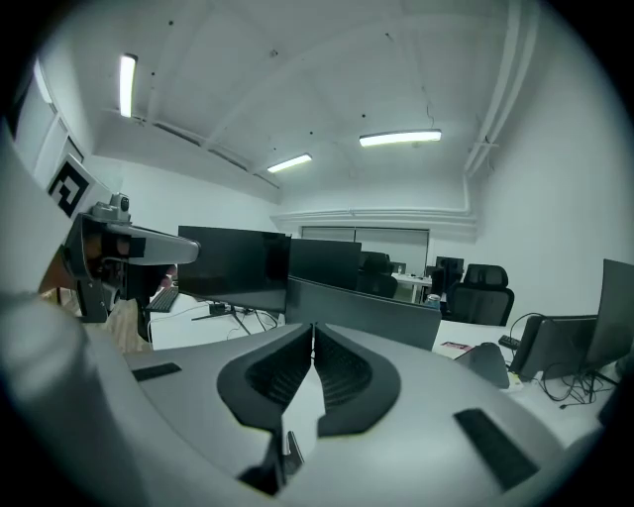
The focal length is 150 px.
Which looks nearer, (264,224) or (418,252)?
(418,252)

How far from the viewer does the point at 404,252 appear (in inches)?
125.58

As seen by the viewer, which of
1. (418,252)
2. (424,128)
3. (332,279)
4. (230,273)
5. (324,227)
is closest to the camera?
(230,273)

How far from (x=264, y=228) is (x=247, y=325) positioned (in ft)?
13.96

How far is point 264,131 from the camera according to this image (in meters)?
2.54

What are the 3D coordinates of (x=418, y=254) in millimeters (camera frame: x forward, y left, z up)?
(3015, -2265, -117)

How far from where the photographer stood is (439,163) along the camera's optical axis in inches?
92.27

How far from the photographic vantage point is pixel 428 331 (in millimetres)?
387

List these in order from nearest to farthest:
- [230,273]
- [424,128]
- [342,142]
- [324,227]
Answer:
[230,273]
[424,128]
[342,142]
[324,227]

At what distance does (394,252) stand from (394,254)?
7.1cm

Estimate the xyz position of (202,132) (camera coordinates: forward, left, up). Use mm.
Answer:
(2292, 2580, 2624)

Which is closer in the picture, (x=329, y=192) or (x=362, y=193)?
(x=362, y=193)

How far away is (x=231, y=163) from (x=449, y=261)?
5.36m

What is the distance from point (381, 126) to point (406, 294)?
10.869ft

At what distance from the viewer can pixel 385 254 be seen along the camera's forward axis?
3.851ft

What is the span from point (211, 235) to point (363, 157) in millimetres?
3472

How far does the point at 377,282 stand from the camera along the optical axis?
3.836ft

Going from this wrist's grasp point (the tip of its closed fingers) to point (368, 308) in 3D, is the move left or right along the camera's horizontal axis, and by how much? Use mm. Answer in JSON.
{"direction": "right", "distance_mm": 186}

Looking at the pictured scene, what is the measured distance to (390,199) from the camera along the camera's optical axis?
2.95 meters

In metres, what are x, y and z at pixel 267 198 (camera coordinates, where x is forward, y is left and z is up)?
(4.592, 1.648, 1.677)

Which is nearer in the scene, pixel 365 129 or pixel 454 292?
pixel 454 292

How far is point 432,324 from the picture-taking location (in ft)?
1.25

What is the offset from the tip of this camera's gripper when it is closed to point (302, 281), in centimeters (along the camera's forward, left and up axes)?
(56.8, 6.6, -9.4)

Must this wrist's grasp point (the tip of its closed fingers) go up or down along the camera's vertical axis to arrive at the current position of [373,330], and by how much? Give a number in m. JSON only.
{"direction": "down", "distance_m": 0.240}

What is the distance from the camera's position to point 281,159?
348.7cm

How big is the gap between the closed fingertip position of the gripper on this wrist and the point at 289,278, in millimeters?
632

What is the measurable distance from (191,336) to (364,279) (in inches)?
47.66
